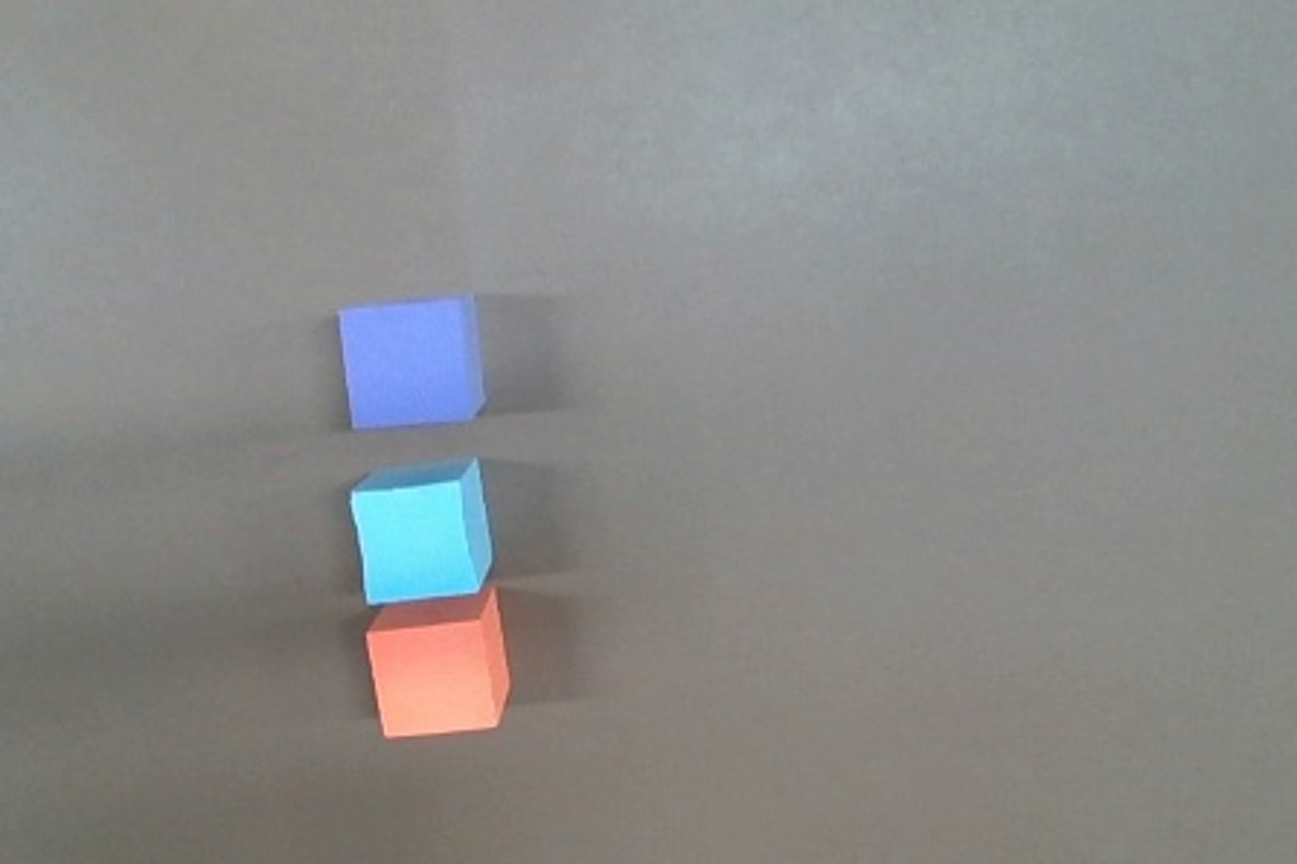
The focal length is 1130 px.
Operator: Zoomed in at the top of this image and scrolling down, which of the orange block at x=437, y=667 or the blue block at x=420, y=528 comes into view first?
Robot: The blue block.
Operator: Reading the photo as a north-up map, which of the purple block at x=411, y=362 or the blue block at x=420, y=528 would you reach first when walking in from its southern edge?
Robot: The blue block.
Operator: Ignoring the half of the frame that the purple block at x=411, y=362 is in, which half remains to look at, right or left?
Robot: Right.
